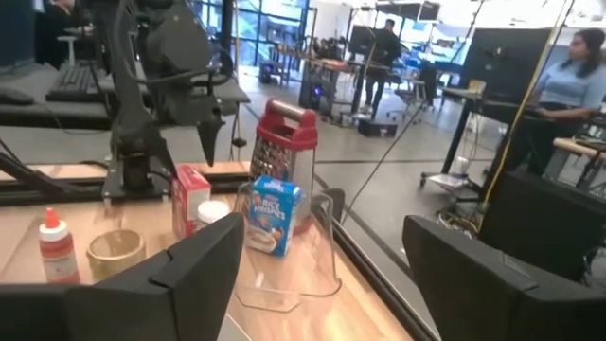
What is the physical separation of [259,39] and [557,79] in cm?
375.4

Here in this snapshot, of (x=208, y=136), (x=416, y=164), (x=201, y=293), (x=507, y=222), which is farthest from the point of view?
(x=416, y=164)

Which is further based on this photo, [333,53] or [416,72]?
[333,53]

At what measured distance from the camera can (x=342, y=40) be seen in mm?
4662

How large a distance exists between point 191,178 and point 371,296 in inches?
13.77

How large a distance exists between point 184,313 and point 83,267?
0.503 meters

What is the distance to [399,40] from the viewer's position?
4.060 meters

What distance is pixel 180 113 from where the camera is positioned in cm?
40.9

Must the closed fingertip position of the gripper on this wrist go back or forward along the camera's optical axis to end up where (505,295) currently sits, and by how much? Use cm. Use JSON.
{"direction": "back", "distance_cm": 4.9}

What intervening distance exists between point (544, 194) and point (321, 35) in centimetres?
376.5

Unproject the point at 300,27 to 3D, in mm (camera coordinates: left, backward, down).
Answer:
(6, -4649, -2203)

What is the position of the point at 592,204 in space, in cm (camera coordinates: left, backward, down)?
(-172.5, -180.2, 18.5)

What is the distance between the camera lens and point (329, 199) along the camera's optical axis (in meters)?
0.631

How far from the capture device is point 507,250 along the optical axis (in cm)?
213.5

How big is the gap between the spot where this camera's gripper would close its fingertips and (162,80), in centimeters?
37.2

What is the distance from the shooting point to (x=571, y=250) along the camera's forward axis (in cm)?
184.1

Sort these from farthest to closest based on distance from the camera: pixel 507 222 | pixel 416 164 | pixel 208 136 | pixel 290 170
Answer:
1. pixel 416 164
2. pixel 507 222
3. pixel 290 170
4. pixel 208 136

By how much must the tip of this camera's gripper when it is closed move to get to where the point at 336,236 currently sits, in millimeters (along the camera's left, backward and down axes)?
(-62, -514, 110)

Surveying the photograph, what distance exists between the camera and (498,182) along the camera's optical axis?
2.132 meters

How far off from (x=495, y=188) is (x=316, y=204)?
6.644 feet

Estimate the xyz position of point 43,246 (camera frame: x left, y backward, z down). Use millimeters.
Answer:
(324, -382, 93)

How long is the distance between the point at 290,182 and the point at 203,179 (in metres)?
0.155

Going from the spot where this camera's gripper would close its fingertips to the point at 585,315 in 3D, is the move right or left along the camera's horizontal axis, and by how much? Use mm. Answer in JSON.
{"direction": "right", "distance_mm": 32}

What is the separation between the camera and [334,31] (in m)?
4.665

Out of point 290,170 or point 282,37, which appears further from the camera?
point 282,37

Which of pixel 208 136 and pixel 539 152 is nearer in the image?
pixel 208 136

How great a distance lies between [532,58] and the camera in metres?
2.176
